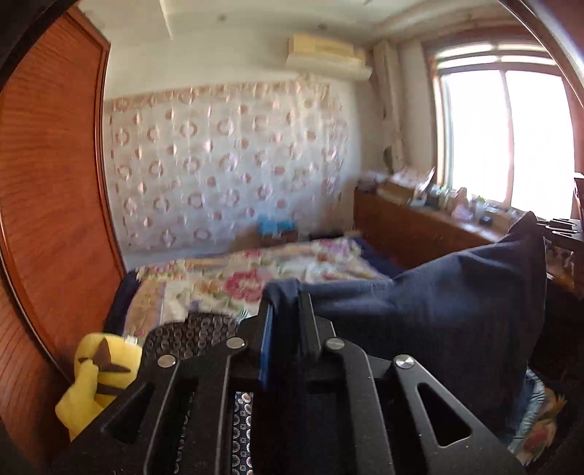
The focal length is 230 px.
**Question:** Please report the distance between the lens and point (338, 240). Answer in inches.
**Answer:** 61.0 in

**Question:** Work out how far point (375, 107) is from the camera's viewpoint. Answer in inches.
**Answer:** 77.2 in

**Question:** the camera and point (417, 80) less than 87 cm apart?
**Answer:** no

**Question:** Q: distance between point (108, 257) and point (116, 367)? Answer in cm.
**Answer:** 70.1 cm

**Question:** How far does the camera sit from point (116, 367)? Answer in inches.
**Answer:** 13.0 in

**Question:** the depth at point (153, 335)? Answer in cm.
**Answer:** 31.8 cm

